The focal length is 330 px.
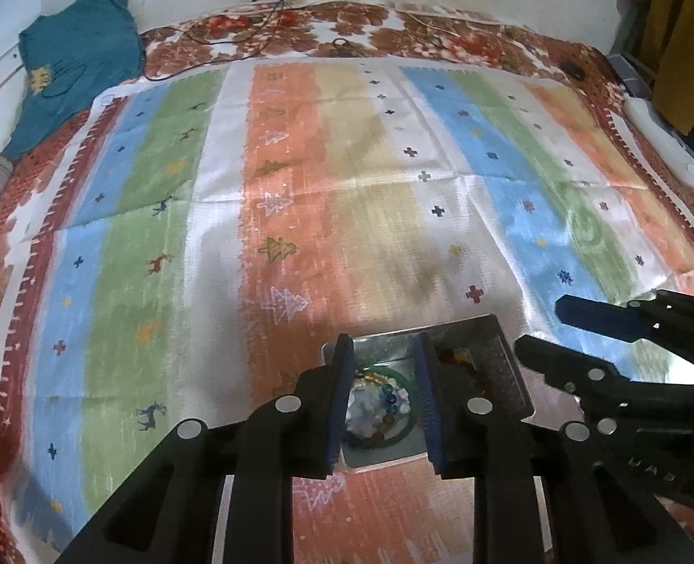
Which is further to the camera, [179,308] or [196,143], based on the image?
[196,143]

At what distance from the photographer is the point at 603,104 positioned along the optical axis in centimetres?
64.3

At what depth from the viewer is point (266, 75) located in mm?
536

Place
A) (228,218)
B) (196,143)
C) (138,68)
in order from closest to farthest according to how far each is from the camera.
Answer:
1. (228,218)
2. (196,143)
3. (138,68)

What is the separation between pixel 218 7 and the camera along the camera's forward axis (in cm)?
65.6

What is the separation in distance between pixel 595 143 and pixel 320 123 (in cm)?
62.5

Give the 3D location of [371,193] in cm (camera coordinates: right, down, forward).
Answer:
(2.9, -10.8, 38.7)

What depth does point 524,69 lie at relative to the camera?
2.240ft

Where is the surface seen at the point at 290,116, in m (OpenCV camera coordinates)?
(-0.096, -0.259, 0.465)

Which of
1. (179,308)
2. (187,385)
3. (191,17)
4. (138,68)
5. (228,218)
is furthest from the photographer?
(191,17)

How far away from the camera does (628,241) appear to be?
381mm

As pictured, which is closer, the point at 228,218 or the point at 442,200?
the point at 228,218

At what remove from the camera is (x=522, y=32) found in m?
0.743

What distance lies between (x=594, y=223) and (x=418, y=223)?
301 millimetres

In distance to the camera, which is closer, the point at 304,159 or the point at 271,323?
the point at 271,323

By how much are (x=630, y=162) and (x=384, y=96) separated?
0.626 meters

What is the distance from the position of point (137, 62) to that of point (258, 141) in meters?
0.551

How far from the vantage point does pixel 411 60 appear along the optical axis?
63.6 centimetres

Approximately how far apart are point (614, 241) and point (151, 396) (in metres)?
0.626

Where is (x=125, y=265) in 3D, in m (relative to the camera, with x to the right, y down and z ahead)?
(-0.257, -0.015, 0.313)

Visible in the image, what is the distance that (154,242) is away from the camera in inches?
13.00

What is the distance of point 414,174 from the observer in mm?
407

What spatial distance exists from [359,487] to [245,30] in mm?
972
